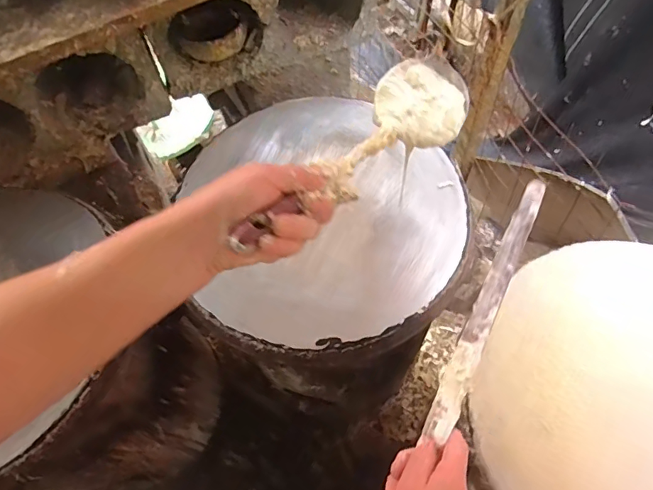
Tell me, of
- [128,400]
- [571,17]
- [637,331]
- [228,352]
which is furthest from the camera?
[571,17]

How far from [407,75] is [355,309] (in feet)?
0.86

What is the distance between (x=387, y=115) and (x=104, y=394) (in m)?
0.44

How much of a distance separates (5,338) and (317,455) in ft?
3.57

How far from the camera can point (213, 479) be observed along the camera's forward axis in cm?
121.0

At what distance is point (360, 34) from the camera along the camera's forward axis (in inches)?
31.38

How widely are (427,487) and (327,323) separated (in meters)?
0.20

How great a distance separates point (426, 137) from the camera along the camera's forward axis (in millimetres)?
491

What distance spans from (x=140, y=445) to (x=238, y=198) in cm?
54.8

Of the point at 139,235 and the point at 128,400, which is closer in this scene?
the point at 139,235

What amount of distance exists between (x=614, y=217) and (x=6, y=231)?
0.91m

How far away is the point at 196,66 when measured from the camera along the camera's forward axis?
77.4 cm

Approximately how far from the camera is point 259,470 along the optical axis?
1225mm

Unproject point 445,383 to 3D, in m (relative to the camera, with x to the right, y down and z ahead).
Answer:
(0.114, 0.133, 0.450)

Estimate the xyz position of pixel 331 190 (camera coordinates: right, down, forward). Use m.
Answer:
(0.004, -0.044, 0.380)

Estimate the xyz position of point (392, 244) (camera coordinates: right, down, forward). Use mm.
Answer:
(80, 0, 566)

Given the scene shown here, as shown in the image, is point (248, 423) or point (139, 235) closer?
point (139, 235)

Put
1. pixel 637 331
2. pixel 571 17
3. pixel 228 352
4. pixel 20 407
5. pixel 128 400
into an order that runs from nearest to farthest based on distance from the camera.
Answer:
pixel 20 407
pixel 637 331
pixel 128 400
pixel 228 352
pixel 571 17

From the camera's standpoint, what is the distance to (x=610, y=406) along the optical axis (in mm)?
464

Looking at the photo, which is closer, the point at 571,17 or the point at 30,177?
the point at 30,177

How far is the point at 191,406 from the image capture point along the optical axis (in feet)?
2.77

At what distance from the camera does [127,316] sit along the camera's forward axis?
31.2 cm

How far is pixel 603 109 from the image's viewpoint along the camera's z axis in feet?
3.89
